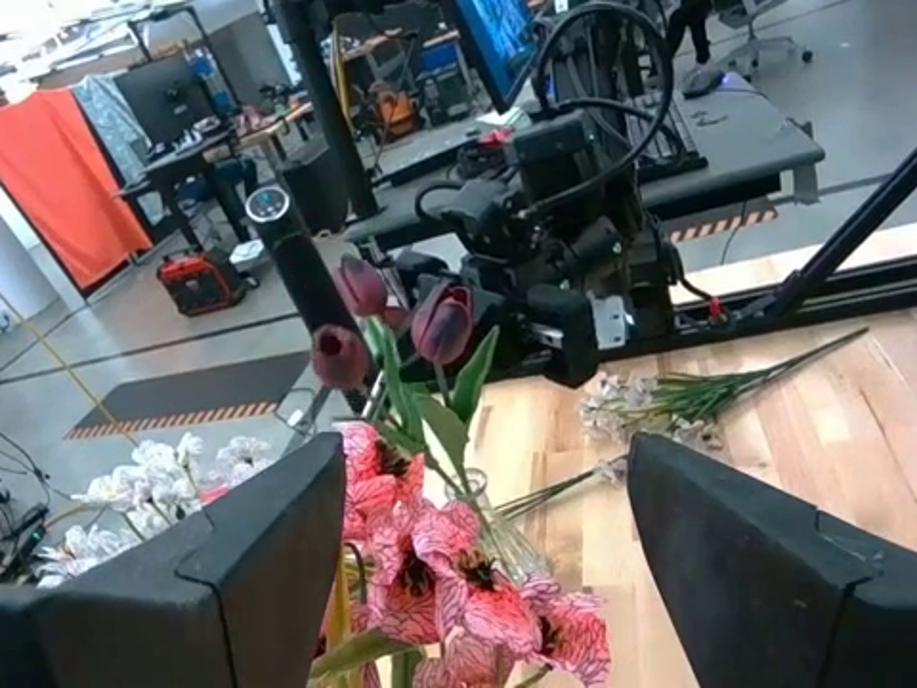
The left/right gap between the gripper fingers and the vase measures 2.3 in to the right.
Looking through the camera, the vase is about 19.7 in away.
